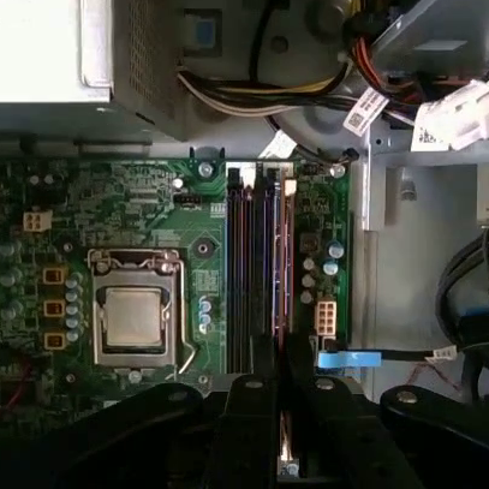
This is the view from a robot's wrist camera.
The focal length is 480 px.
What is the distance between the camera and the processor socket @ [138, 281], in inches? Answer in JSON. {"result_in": 10.3}
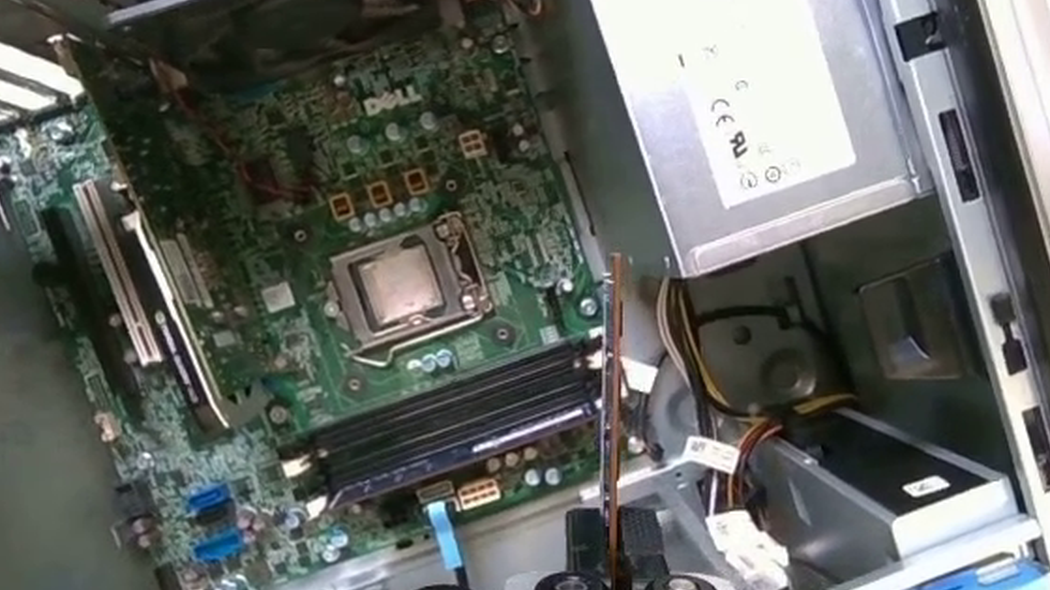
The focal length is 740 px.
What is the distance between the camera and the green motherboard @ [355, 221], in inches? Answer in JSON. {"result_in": 13.5}
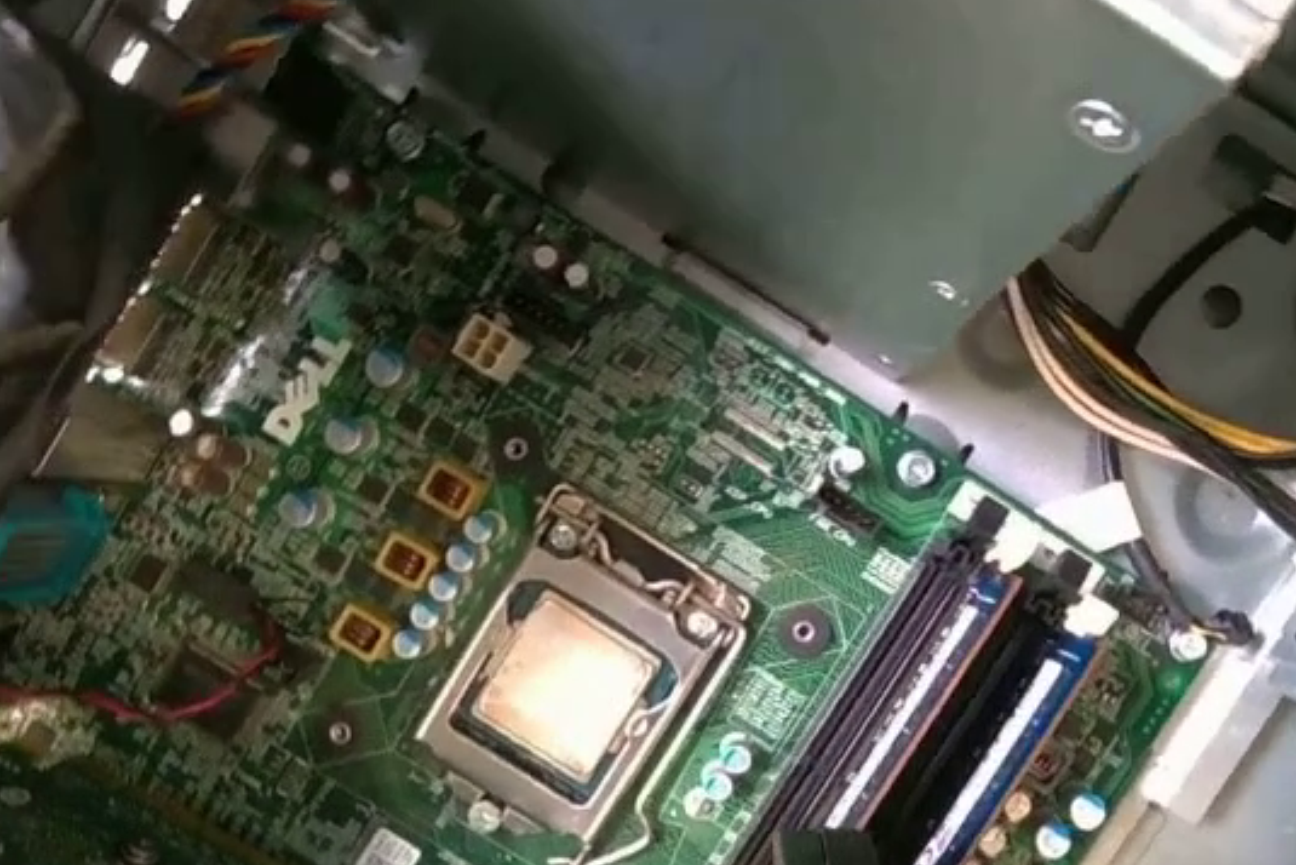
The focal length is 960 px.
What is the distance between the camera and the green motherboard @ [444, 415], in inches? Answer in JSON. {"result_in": 8.3}
